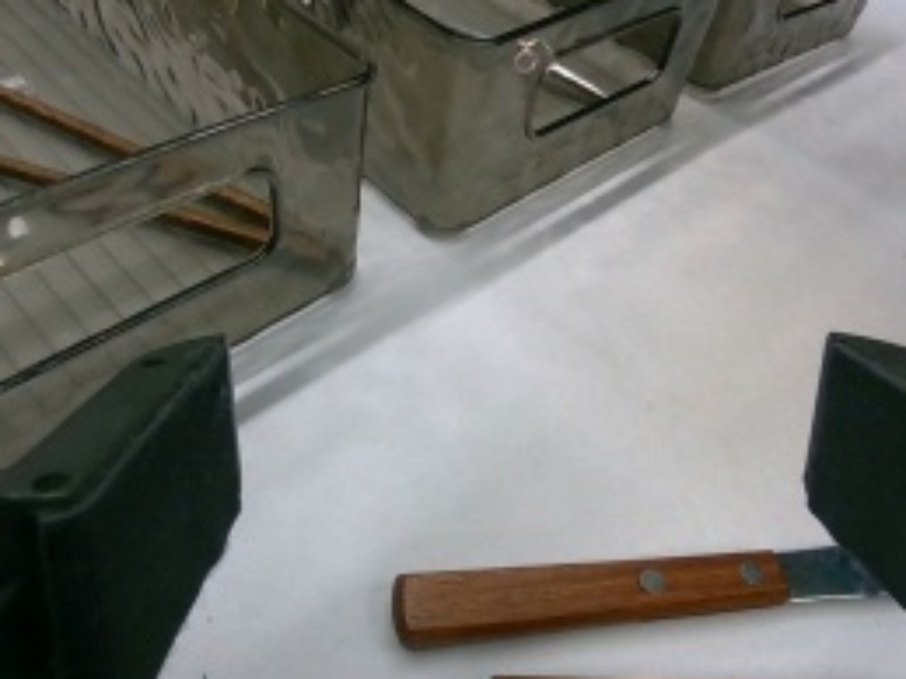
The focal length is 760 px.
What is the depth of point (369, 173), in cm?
27.8
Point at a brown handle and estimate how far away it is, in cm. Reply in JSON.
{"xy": [456, 607], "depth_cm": 17.2}
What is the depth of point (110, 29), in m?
0.304
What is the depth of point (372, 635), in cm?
17.4
